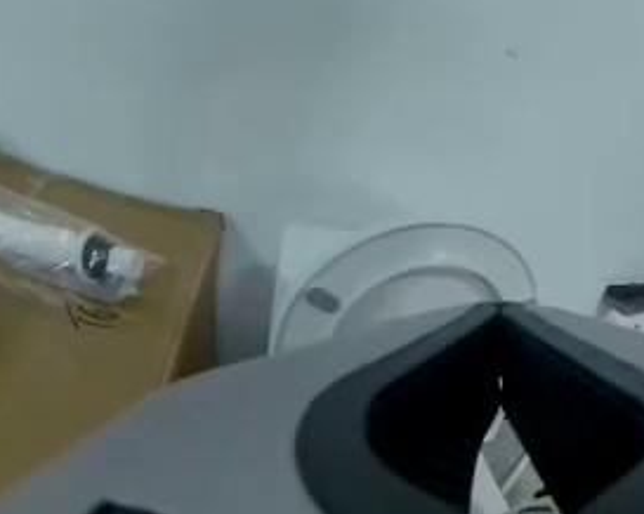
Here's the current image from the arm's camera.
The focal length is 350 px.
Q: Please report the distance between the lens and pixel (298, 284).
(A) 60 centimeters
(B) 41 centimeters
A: B
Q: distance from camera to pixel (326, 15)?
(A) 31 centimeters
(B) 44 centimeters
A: B
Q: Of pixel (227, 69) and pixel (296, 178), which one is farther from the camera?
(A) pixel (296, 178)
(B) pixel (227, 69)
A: A
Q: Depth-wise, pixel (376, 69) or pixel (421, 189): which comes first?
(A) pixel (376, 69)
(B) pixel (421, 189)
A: A
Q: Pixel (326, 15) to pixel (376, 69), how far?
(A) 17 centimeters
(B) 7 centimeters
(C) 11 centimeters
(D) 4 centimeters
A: C
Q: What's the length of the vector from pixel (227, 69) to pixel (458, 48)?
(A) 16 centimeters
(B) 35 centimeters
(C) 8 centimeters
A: B
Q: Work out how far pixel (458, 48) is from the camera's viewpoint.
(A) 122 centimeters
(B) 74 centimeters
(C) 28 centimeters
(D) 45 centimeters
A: D
